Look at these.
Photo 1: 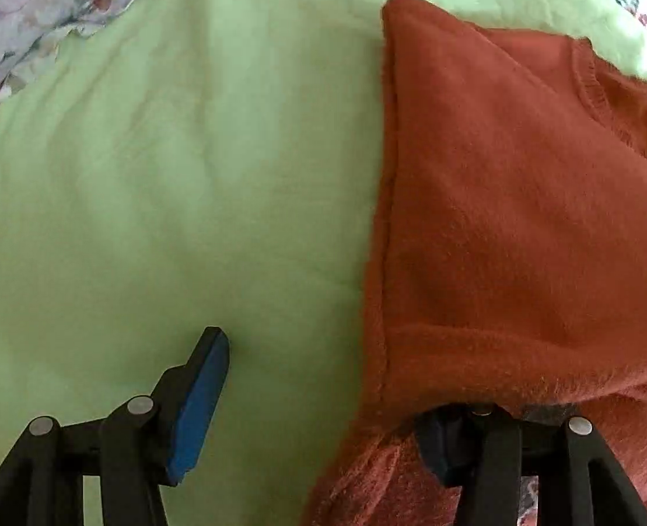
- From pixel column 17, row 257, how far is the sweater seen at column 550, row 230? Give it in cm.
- About 22.9 cm
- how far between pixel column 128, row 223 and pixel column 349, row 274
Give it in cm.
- About 9.0 cm
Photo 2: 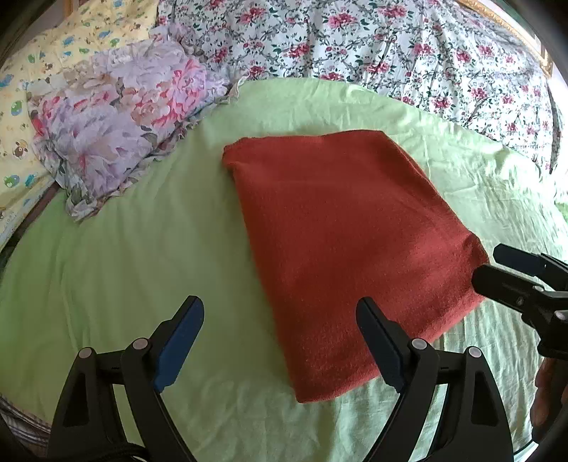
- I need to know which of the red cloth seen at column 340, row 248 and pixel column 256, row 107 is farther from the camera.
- Pixel column 256, row 107
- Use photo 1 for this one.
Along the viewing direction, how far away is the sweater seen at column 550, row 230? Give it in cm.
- About 12.5 cm
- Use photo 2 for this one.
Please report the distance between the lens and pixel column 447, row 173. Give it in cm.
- About 30.1 cm
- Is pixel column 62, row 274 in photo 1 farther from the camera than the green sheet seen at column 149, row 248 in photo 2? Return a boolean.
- False
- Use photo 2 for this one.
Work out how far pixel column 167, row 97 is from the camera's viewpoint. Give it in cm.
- About 28.7 cm
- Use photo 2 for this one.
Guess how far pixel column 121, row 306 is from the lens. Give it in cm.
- About 18.1 cm
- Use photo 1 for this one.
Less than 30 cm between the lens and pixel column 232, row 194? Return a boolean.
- True
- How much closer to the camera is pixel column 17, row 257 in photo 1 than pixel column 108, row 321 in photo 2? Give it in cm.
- 5.0 cm
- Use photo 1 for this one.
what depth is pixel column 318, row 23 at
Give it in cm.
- About 17.4 cm
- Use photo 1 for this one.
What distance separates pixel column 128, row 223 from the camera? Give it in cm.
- About 13.0 cm
